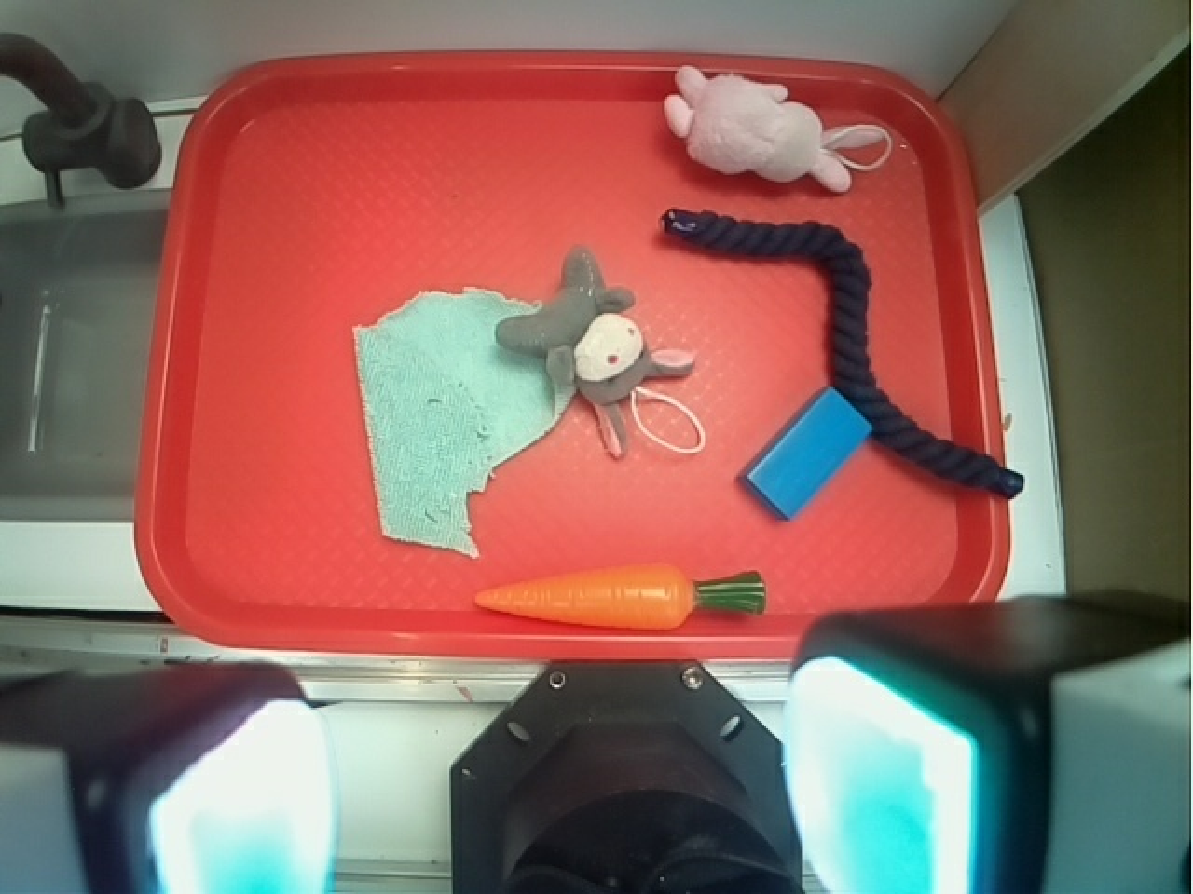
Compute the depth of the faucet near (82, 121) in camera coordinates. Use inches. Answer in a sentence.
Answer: The range from the camera to the faucet near (82, 121) is 10.7 in.
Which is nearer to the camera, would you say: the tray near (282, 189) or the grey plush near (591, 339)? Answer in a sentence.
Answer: Between the tray near (282, 189) and the grey plush near (591, 339), the one closer to the camera is the grey plush.
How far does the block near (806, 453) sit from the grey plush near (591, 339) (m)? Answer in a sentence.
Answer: The actual distance between the grey plush near (591, 339) and the block near (806, 453) is close to 0.114 m.
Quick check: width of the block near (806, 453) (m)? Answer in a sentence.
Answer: To fit around the block near (806, 453), the fingers should spread 0.031 m.
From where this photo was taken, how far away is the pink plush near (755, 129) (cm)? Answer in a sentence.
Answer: Along the camera's viewing axis, the pink plush near (755, 129) is 28.2 cm out.
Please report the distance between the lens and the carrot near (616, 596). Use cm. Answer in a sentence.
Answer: The camera is separated from the carrot near (616, 596) by 26.8 cm.
